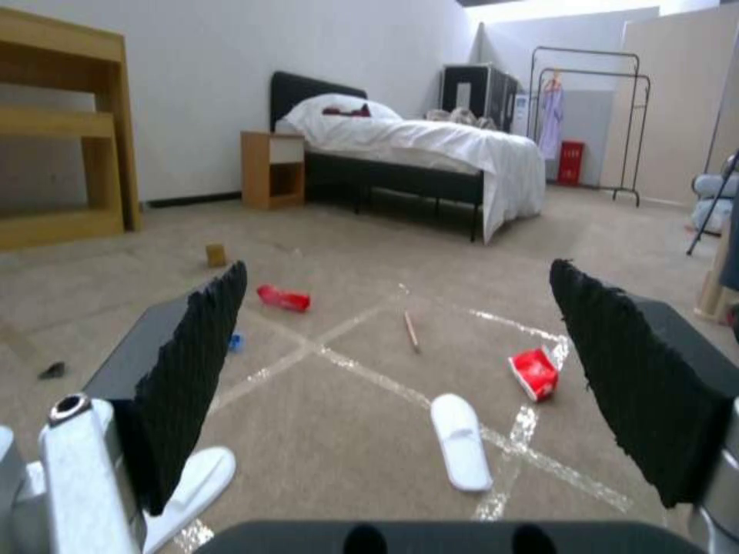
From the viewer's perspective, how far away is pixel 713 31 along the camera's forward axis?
469.9 centimetres

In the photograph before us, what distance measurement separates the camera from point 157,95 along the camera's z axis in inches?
100.68

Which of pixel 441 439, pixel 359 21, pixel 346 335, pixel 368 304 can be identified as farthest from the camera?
pixel 359 21

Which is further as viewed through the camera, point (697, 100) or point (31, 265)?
point (697, 100)

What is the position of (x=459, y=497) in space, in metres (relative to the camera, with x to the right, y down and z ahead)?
(0.167, 0.310, 0.705)

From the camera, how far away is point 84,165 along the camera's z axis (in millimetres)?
2201

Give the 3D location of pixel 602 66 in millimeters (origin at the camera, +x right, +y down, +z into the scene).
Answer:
(3406, -2342, 5486)

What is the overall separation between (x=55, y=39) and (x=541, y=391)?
2337 mm

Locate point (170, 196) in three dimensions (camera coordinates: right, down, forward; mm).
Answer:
(-1459, -448, 2722)

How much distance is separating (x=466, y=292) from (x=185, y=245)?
1.45 m

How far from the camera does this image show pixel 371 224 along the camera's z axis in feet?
8.68

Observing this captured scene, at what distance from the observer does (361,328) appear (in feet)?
4.19

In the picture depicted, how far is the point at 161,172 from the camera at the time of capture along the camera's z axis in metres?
2.64

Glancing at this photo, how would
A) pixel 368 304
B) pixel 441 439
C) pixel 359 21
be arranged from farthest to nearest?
1. pixel 359 21
2. pixel 368 304
3. pixel 441 439

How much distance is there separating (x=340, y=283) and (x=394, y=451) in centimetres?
90.1

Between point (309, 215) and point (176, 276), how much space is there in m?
1.30

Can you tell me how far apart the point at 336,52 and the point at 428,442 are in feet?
12.37

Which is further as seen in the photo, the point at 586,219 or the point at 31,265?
the point at 586,219

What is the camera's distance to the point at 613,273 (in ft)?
6.68

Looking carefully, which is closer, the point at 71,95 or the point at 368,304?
the point at 368,304

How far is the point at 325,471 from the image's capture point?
2.425ft

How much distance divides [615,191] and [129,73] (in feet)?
18.47

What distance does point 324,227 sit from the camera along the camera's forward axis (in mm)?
2485
